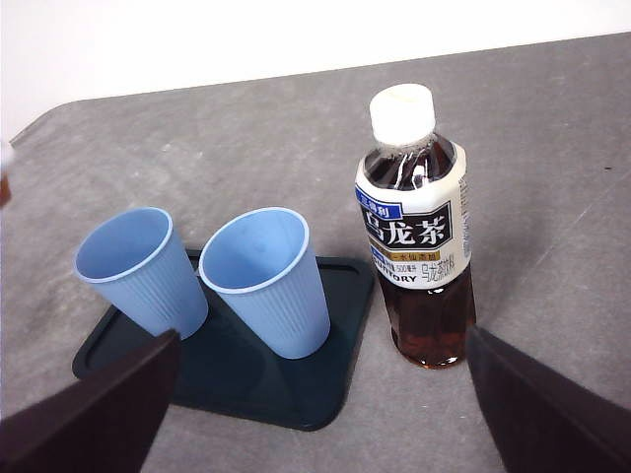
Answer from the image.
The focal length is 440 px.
Determine the physical width of the tea bottle seen at (414, 237). Report lengths in cm. Just the number. Answer: 5.5
Of the cups seen at (143, 271) and the tea bottle seen at (414, 237), which one is farther from the camera? Answer: cups
